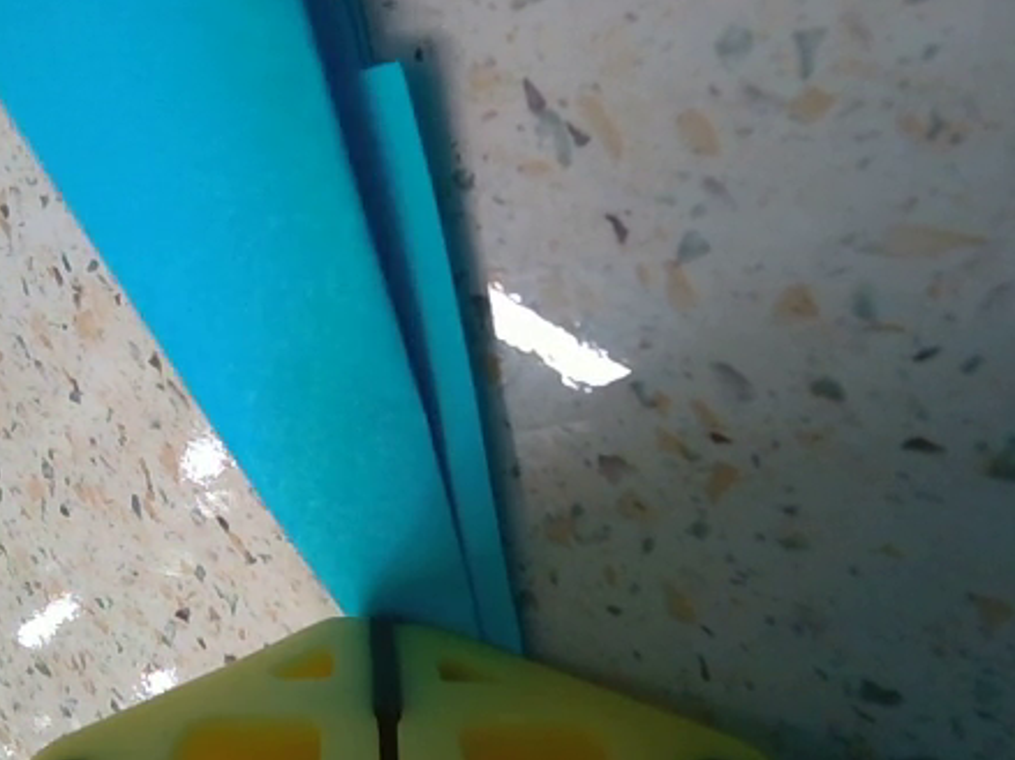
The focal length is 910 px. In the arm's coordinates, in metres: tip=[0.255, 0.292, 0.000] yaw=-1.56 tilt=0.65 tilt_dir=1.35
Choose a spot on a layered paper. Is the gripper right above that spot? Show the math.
Layered paper: pixel (169, 114)
Spot straight below the gripper: (397, 663)
Offset right in the image ≈ -0.019 m
Offset up in the image ≈ 0.055 m
Image right, in the arm's axes = (cos(yaw), sin(yaw)) = (cos(-1.56), sin(-1.56)) = (0.011, -1.000)
Image up, in the arm's axes = (-sin(yaw), cos(yaw)) = (1.000, 0.011)
Move = offset right × image right + offset up × image up = -0.019 × (0.011, -1.000) + 0.055 × (1.000, 0.011) = (0.055, 0.020) m
Goal = tip + move = (0.255, 0.292) + (0.055, 0.020) = (0.310, 0.312) m
Distance to move = √(0.055² + 0.020²) = 0.059 m
Lined up (within 0.02 m)? 0.059 ≥ 0.02, so no
